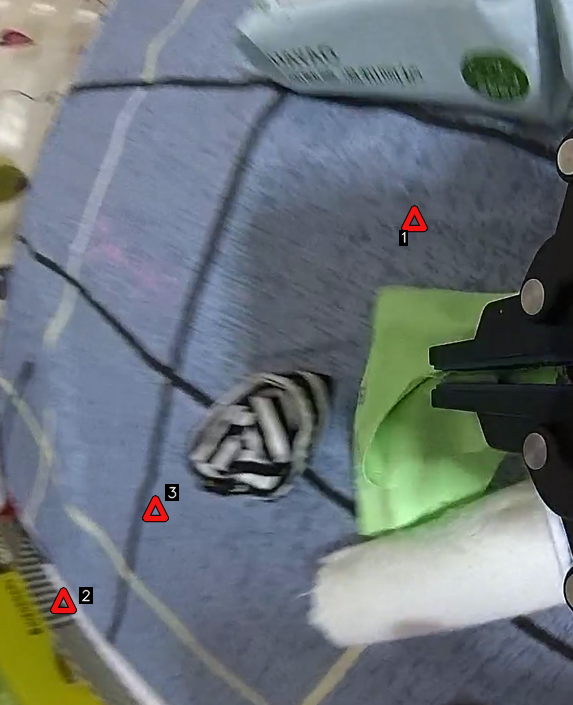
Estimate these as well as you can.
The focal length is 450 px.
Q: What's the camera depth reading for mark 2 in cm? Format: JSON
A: {"result_cm": 39.2}
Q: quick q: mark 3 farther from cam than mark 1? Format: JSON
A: {"result": true}
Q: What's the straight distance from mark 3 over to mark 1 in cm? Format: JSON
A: {"result_cm": 22.1}
